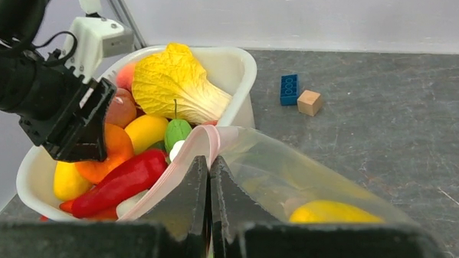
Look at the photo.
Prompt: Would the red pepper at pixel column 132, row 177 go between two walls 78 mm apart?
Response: Yes

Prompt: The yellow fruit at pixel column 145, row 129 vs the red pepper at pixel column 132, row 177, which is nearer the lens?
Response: The red pepper

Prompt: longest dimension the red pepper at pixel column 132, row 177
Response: 134 mm

